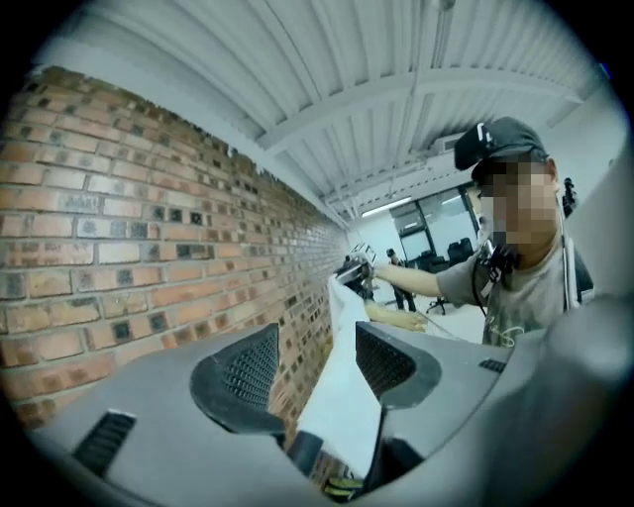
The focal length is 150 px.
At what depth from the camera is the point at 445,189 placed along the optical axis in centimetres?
339.9

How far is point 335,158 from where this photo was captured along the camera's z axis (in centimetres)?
177.9

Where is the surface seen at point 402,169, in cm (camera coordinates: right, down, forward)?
(138.9, -130.0, 200.8)

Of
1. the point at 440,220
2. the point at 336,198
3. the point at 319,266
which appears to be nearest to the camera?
the point at 319,266

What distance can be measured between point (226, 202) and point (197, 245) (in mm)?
256

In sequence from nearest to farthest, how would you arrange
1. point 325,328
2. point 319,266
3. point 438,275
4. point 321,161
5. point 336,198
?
point 438,275
point 325,328
point 319,266
point 321,161
point 336,198

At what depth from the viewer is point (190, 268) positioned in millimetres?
383

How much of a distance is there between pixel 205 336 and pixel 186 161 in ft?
2.072

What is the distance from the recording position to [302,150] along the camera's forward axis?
1.476 meters

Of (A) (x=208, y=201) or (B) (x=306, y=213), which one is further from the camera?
(B) (x=306, y=213)

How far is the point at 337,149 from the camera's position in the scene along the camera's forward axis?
5.246 ft

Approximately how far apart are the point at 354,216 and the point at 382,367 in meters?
3.930

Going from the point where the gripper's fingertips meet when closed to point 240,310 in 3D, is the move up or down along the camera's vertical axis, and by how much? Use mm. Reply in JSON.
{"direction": "down", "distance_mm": 167}

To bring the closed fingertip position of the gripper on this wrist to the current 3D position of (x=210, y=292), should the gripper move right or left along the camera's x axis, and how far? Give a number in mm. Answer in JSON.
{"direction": "left", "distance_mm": 348}

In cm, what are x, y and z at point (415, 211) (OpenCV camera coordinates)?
(285.7, -114.4, 372.5)

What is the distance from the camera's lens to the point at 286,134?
41.31 inches

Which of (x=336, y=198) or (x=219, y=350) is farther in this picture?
(x=336, y=198)

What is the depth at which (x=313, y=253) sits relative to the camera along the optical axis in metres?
1.382

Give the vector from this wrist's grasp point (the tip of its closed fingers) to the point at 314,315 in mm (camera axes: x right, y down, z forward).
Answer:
(-12, 400, 902)

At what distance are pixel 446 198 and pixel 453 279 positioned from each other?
490.9 cm

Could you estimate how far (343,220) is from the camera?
3.601 metres

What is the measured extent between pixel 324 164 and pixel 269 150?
0.943 metres

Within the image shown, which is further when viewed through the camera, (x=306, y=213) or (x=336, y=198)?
(x=336, y=198)

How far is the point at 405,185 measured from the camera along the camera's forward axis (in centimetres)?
341.6

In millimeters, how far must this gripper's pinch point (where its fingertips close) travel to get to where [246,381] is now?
69

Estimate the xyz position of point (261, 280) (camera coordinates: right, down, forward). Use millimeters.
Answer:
(-248, 135, 660)

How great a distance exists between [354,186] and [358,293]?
2322 mm
